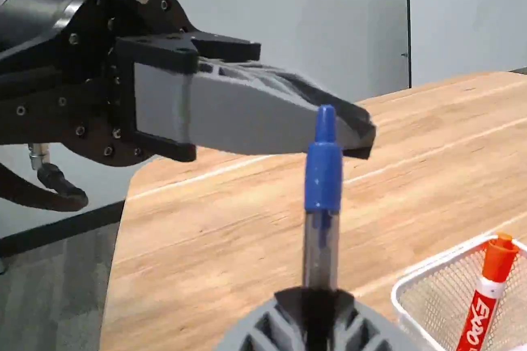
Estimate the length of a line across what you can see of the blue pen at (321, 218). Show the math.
True size ≈ 5.3 cm
Endpoints: (318, 289), (327, 104)
Size in the image = √((327 - 318)² + (289 - 104)²) = 185 px
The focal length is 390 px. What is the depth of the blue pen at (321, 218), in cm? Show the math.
Distance = focal length · true size / size in the image = 390 · 5.3 / 185 = 11.2 cm
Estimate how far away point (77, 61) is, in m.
0.132
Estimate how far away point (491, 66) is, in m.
2.349
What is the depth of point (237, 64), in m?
0.150
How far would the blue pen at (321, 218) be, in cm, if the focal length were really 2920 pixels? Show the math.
Distance = focal length · true size / size in the image = 2920 · 5.3 / 185 = 83.7 cm
